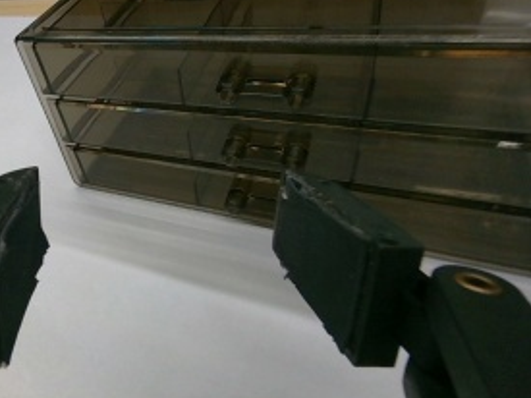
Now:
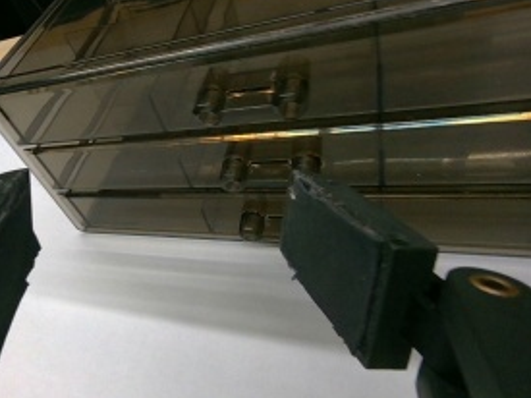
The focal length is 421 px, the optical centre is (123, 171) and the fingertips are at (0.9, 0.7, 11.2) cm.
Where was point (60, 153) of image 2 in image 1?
[78, 107]
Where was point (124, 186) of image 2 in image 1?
[128, 148]
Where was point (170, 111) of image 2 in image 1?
[190, 86]
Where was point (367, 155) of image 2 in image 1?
[346, 154]
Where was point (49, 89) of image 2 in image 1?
[81, 47]
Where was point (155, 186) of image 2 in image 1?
[158, 152]
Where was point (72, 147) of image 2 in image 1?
[88, 104]
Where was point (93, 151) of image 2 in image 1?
[105, 110]
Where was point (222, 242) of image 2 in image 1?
[206, 213]
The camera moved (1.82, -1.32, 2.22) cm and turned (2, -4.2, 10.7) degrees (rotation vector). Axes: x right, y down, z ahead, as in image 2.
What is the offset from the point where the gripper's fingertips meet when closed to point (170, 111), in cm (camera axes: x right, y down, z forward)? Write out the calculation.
In image 1: (190, 86)
Lens distortion: small
With the camera's turn undone = (190, 86) rotated by (-2, 4.2, -10.7) degrees = (206, 86)
Parallax in x = 206 - 170 = 36 px
Pixels from centre = 206 - 123 = 83 px
Depth = (focal length * move right - pixels from centre * move ahead) / parallax = (421 * 1.82 - 83 * 2.22) / 36 = (766.22 - 184.26) / 36 = 581.96 / 36 = 16.2 cm
Right of the camera = (x - centre x) * depth / focal length = (170 - 123) * 16.2 / 421 = 1.8 cm
Down from the camera = (y - centre y) * depth / focal length = (111 - 171) * 16.2 / 421 = -2.3 cm
From the fingertips = (right, down, depth) - fingertips = (1.8, -2.3, 16.2) - (0.9, 0.7, 11.2) = (0.9, -3.0, 5.0) cm
Between the fingers? no
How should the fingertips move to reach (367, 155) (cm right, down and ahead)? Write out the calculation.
In image 1: (346, 154)
Lens distortion: small
With the camera's turn undone = (346, 154) rotated by (-2, 4.2, -10.7) degrees = (380, 123)
Parallax in y = 123 - 155 = -32 px
Pixels from centre = 123 - 171 = -48 px
Depth = (focal length * move down - pixels from centre * move ahead) / parallax = (421 * (-1.32) - (-48) * 2.22) / (-32) = (-555.72 - (-106.56)) / (-32) = -449.16 / (-32) = 14.0 cm
Right of the camera = (x - centre x) * depth / focal length = (367 - 123) * 14.0 / 421 = 8.1 cm
Down from the camera = (y - centre y) * depth / focal length = (155 - 171) * 14.0 / 421 = -0.5 cm
From the fingertips = (right, down, depth) - fingertips = (8.1, -0.5, 14.0) - (0.9, 0.7, 11.2) = (7.2, -1.2, 2.8) cm
Between the fingers? no
